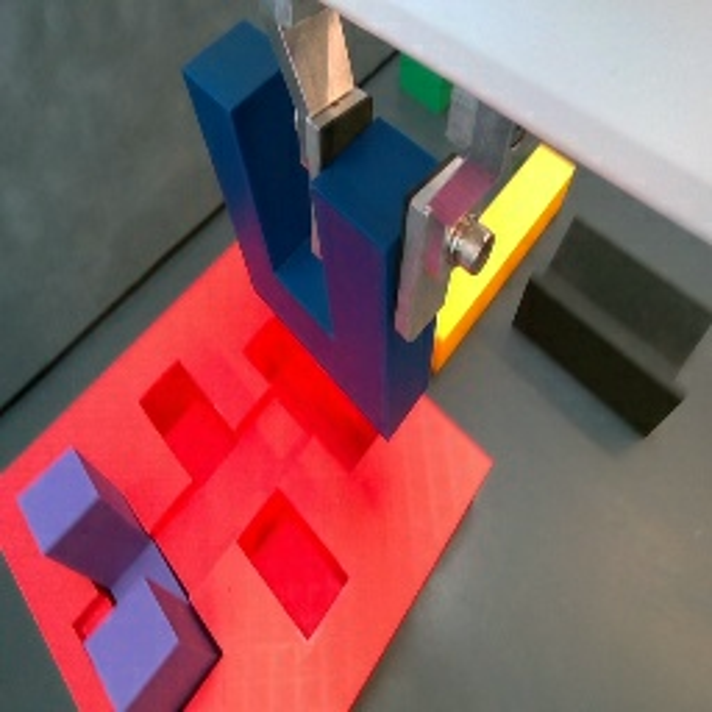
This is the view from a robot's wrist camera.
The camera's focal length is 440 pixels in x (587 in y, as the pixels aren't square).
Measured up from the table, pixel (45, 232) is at 5.5 cm.
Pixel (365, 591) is 5.4 cm above the table.
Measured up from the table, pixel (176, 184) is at 3.3 cm.
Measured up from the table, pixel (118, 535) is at 7.5 cm.
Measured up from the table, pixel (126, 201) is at 4.3 cm.
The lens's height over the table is 31.3 cm.
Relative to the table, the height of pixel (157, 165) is 4.7 cm.
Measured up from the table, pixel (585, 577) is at 0.0 cm.
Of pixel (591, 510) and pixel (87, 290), pixel (591, 510) is lower.
